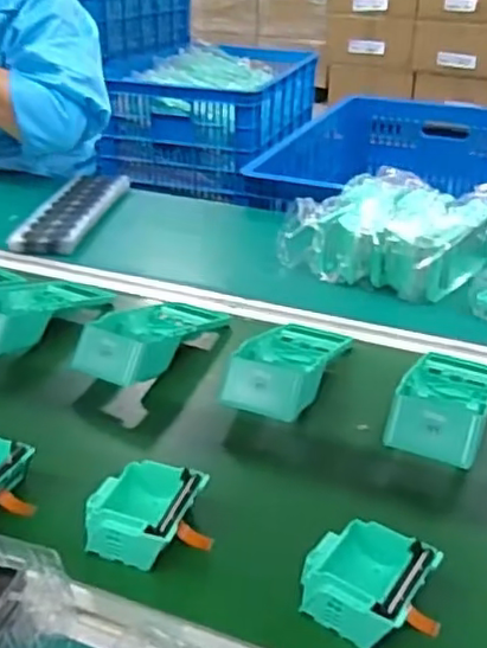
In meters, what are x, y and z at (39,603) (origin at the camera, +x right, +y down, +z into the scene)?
(-0.127, 0.175, 0.452)

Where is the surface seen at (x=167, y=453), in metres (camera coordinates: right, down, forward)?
(-0.068, 0.117, 0.649)

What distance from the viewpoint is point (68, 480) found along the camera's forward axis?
0.616m

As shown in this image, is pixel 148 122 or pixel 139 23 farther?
pixel 139 23

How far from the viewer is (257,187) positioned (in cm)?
120.0

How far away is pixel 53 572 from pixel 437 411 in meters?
0.336

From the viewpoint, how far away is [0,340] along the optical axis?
76.1cm

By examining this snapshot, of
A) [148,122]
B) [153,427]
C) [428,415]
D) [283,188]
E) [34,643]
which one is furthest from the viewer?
[148,122]

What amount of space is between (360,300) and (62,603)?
0.669 metres

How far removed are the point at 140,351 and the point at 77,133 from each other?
0.691 metres

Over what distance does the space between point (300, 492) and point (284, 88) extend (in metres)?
1.698

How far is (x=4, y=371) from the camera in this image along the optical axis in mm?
767

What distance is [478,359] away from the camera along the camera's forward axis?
30.85 inches

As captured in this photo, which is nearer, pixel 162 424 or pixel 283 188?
pixel 162 424

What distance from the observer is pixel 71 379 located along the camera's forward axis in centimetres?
75.1

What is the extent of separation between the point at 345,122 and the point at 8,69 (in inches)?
31.63

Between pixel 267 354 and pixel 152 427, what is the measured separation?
0.145 meters

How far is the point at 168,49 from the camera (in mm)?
2423

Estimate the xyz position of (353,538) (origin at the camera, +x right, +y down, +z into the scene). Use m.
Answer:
(0.080, 0.155, 0.514)

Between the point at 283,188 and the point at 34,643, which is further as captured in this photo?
the point at 283,188

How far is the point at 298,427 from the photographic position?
26.61 inches

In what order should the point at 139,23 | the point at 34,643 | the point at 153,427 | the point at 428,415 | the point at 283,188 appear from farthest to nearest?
1. the point at 139,23
2. the point at 283,188
3. the point at 153,427
4. the point at 428,415
5. the point at 34,643

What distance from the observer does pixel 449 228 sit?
0.910 m
